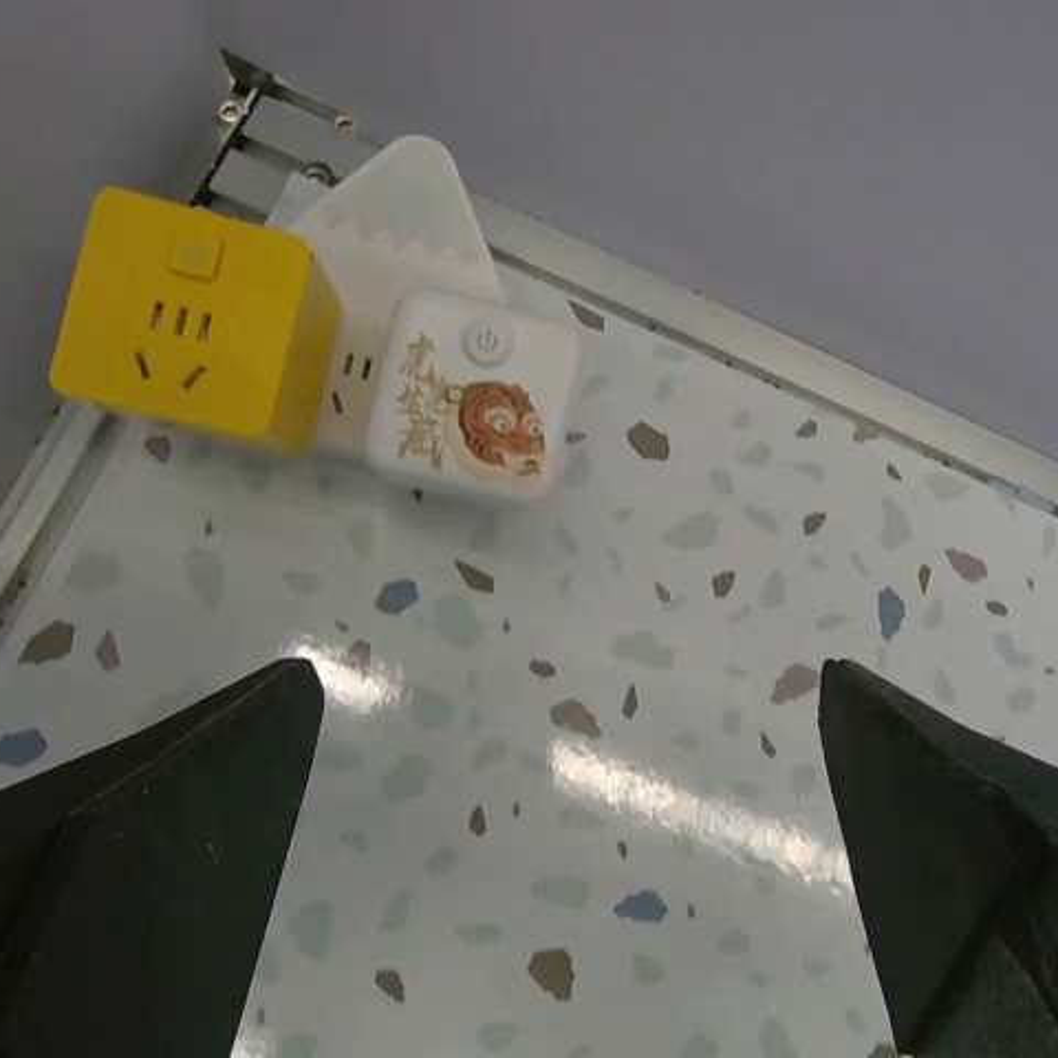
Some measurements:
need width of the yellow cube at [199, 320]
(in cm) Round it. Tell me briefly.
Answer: Roughly 8 cm.
